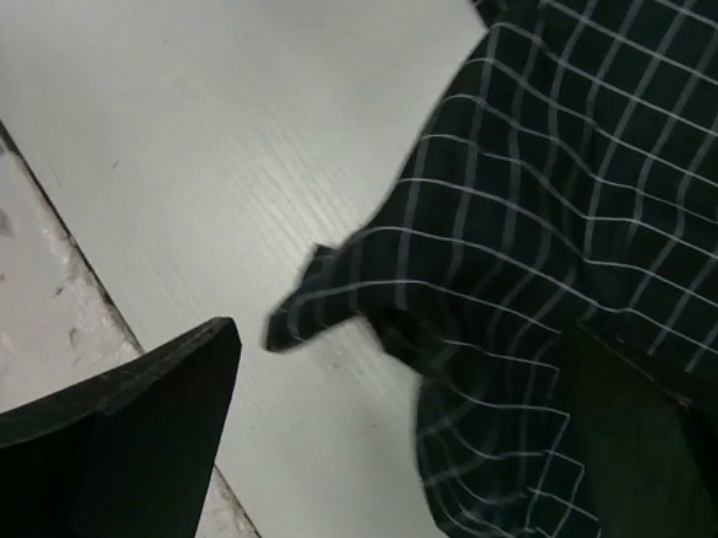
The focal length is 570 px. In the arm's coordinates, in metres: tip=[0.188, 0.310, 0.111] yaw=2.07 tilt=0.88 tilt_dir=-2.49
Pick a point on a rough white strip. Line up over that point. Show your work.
Rough white strip: pixel (7, 296)
Spot straight below the gripper: (443, 300)
Error right in the image ≈ -0.230 m
Error up in the image ≈ 0.001 m
Image right, in the arm's axes = (cos(yaw), sin(yaw)) = (cos(2.07), sin(2.07)) = (-0.479, 0.878)
Image up, in the arm's axes = (-sin(yaw), cos(yaw)) = (-0.878, -0.479)
Move = error right × image right + error up × image up = -0.230 × (-0.479, 0.878) + 0.001 × (-0.878, -0.479) = (0.109, -0.202) m
Target = tip + move = (0.188, 0.310) + (0.109, -0.202) = (0.297, 0.108) m
Distance to move = √(0.109² + (-0.202)²) = 0.230 m
Lined up before the move (within 0.02 m)? 0.230 ≥ 0.02, so no
